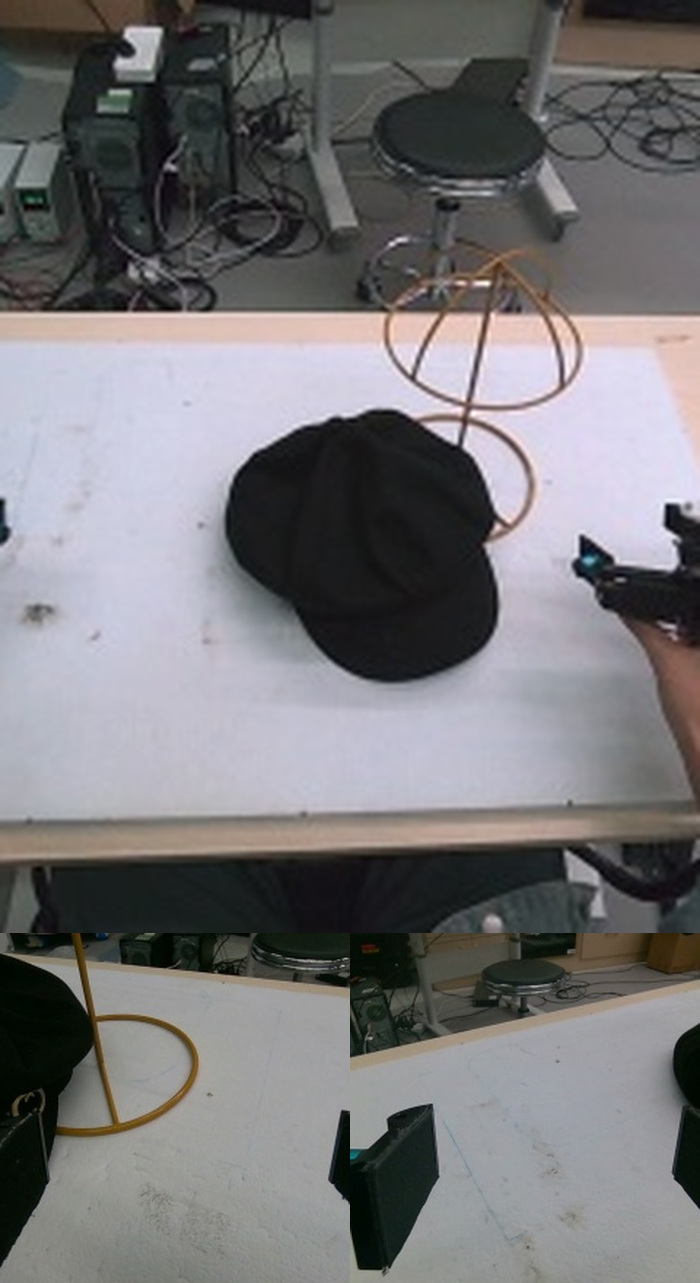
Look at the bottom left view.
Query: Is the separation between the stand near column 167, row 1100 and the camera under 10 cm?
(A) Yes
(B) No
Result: B
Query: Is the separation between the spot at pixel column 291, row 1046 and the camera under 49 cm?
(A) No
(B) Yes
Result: B
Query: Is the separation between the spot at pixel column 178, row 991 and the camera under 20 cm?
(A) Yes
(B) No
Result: B
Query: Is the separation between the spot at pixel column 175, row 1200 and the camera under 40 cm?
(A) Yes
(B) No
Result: A
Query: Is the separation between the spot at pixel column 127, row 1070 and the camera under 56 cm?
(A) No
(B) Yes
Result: B
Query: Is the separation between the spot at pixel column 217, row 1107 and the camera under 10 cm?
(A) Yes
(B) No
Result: B
